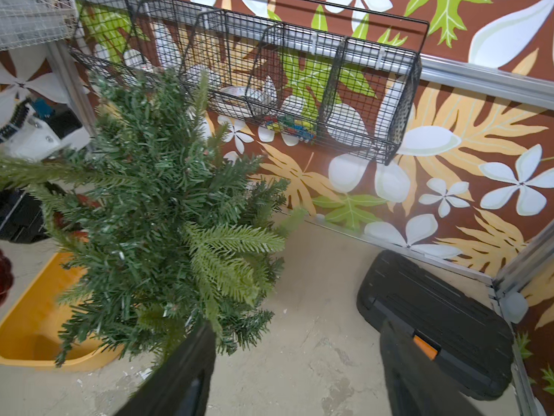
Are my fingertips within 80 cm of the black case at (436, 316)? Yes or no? Yes.
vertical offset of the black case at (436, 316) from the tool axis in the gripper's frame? Down 29.1 cm.
